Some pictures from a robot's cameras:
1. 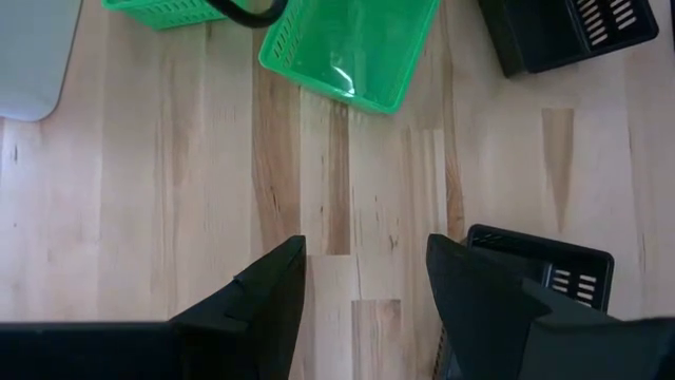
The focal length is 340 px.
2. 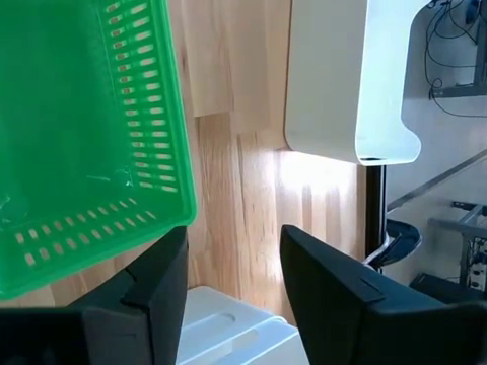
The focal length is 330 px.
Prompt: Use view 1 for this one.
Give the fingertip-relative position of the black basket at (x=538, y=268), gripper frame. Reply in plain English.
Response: For the jaws to reach the black basket at (x=538, y=268), they need to travel 16.8 cm to the right, 11.2 cm down and 16.7 cm forward.

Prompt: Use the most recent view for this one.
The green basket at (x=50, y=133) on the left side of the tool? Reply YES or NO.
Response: YES

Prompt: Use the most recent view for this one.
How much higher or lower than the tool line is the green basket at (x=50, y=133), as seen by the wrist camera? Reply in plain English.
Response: In the gripper's frame, the green basket at (x=50, y=133) sits relative to its pointing line, up or down, at 1.3 cm up.

